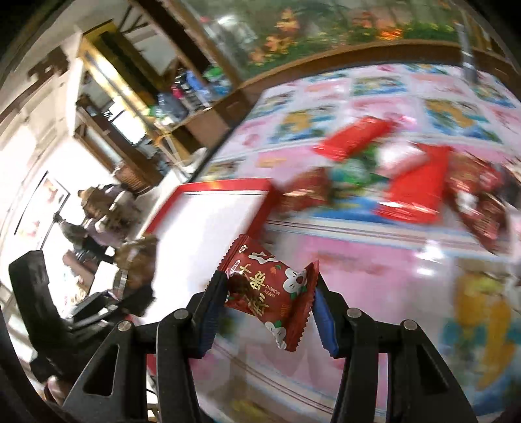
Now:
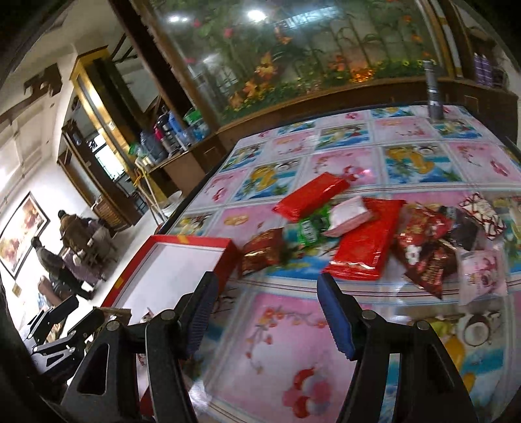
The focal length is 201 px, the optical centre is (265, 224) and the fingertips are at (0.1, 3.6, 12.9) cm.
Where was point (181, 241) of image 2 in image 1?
[212, 187]
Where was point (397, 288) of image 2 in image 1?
[452, 237]
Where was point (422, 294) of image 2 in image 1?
[476, 246]
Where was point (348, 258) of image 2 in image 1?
[403, 199]
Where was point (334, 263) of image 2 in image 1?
[387, 204]
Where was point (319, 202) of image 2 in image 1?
[365, 142]
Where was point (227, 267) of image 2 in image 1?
[265, 209]
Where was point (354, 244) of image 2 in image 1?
[407, 186]
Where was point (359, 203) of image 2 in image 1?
[409, 145]
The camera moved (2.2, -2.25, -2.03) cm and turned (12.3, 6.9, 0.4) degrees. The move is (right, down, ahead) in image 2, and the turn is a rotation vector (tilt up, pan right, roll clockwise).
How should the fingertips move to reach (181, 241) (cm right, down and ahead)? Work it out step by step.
Same point in image 1: (212, 187)
Lens distortion: too large to triangulate
Estimated depth ≈ 33.5 cm
Right of the camera ≈ -15.0 cm
Down from the camera ≈ 3.1 cm
Offset = (right, down, depth) - fingertips = (-15.0, 3.1, 33.5) - (0.1, 3.6, 12.9) = (-15.1, -0.5, 20.6) cm
Is that point where the fingertips would close? no
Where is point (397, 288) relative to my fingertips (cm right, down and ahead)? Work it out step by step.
Same point in image 1: (452, 237)
Lens distortion: too large to triangulate
Estimated depth ≈ 14.6 cm
Right of the camera ≈ 12.0 cm
Down from the camera ≈ 5.9 cm
Offset = (right, down, depth) - fingertips = (12.0, 5.9, 14.6) - (0.1, 3.6, 12.9) = (11.9, 2.3, 1.7) cm
Is that point where the fingertips would close? no
